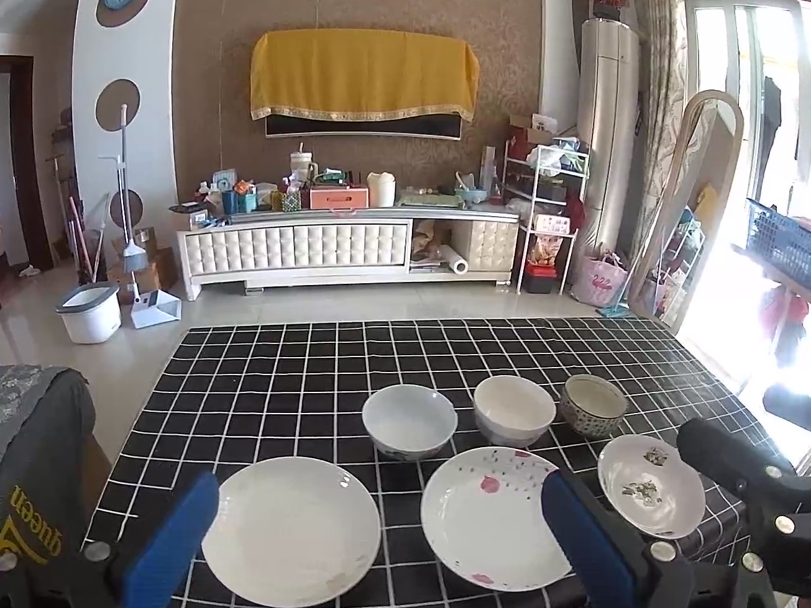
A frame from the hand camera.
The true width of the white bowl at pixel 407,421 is 0.11 m.
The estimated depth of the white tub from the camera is 1.30 m.
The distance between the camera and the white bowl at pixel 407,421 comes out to 0.48 m.
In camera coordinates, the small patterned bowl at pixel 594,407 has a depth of 0.49 m.
